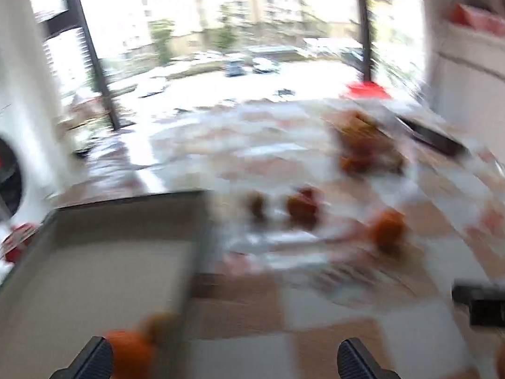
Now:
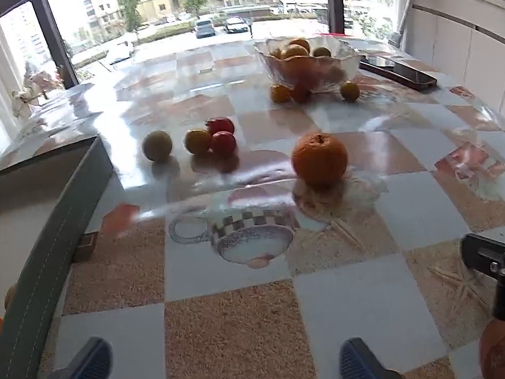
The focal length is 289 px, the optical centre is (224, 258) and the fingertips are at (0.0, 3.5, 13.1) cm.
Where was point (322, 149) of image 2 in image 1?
[393, 221]
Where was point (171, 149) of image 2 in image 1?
[261, 206]
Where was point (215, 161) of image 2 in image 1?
[303, 222]
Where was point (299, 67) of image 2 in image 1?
[361, 141]
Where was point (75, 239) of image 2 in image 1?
[193, 277]
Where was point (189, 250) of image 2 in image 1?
[299, 292]
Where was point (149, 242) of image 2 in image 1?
[263, 285]
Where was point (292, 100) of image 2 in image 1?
[352, 169]
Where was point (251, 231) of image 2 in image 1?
[342, 281]
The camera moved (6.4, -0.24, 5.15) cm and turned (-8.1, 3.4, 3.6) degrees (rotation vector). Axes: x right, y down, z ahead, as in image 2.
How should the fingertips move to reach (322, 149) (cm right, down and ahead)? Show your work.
Match in image 1: (393, 221)
Lens distortion: too large to triangulate
Depth ≈ 15.8 cm
Right of the camera ≈ 5.9 cm
Down from the camera ≈ -6.6 cm
From the fingertips = (right, down, depth) - fingertips = (5.9, -6.6, 15.8) - (0.0, 3.5, 13.1) = (5.9, -10.1, 2.7) cm
If I closed now, would that point be between the fingertips? no
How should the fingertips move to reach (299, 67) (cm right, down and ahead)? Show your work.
Match in image 1: (361, 141)
Lens distortion: too large to triangulate
Depth ≈ 23.8 cm
Right of the camera ≈ 7.6 cm
Down from the camera ≈ -19.3 cm
From the fingertips = (right, down, depth) - fingertips = (7.6, -19.3, 23.8) - (0.0, 3.5, 13.1) = (7.6, -22.8, 10.7) cm
If I closed now, would that point be between the fingertips? no
